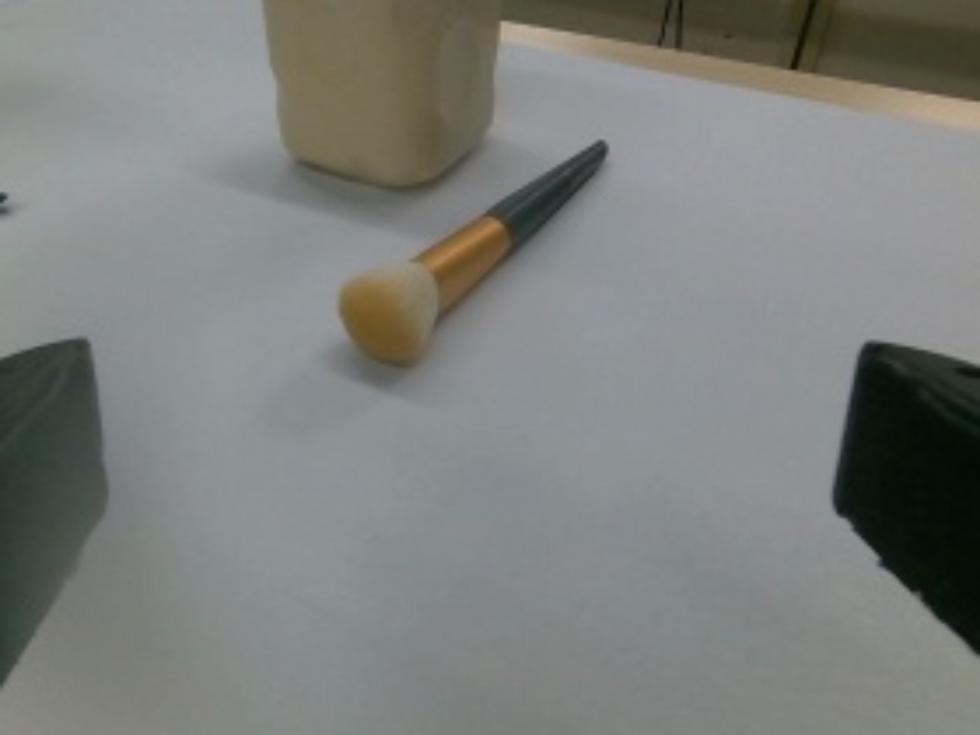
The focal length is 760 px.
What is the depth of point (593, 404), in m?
0.22
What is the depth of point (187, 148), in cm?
36.6
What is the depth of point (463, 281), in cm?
25.8
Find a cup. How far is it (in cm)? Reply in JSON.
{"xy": [386, 36], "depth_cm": 28.0}
